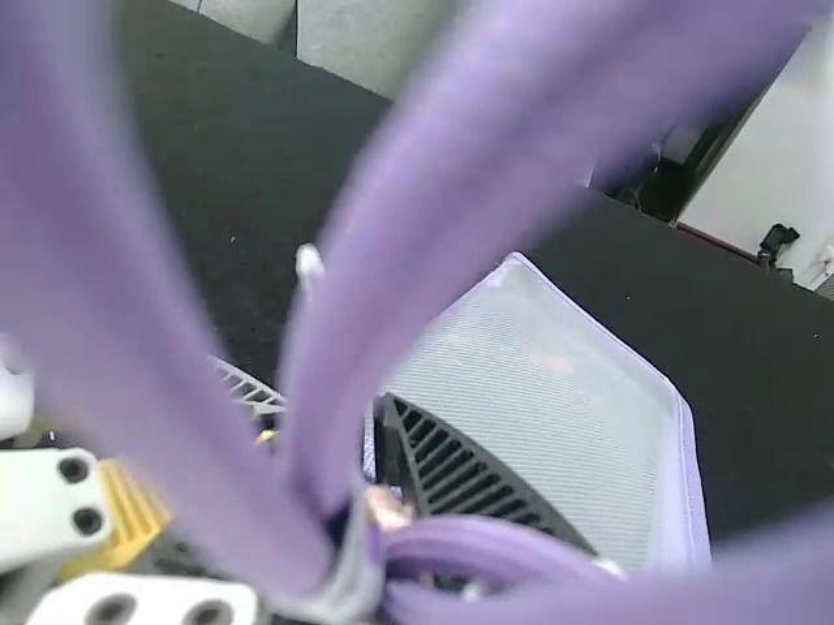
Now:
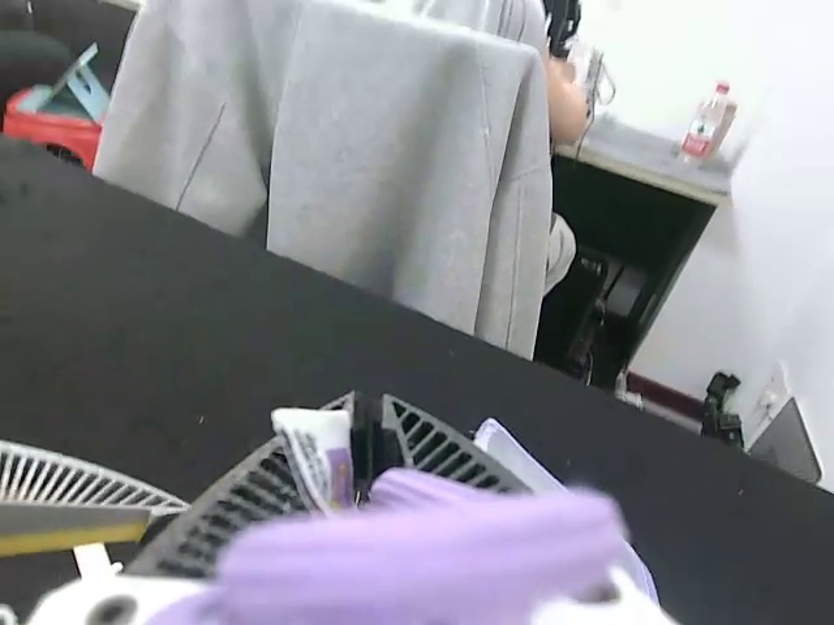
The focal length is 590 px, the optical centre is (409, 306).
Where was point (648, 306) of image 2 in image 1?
[710, 150]
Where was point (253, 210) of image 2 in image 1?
[280, 17]
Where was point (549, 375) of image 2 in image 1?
[616, 205]
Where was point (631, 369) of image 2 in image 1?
[682, 219]
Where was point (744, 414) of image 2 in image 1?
[799, 269]
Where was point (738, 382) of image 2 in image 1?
[796, 235]
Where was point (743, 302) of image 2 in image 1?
[816, 149]
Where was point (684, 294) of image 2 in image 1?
[752, 139]
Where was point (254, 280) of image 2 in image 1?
[284, 89]
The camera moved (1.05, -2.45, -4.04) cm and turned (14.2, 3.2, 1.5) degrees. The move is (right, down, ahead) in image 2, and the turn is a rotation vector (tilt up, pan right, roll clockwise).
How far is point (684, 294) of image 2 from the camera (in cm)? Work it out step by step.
In image 1: (752, 139)
Lens distortion: small
With the camera's turn undone = (752, 139) rotated by (-14.2, -3.2, -1.5) degrees = (695, 284)
Shift in x = 695 - 684 = 11 px
Pixels from centre = 695 - 409 = 286 px
Depth = (focal length × move right - pixels from centre × move ahead) / shift = (590 × 1.05 - 286 × (-4.04)) / 11 = (619.5 - (-1155.44)) / 11 = 1774.94 / 11 = 161.4 cm
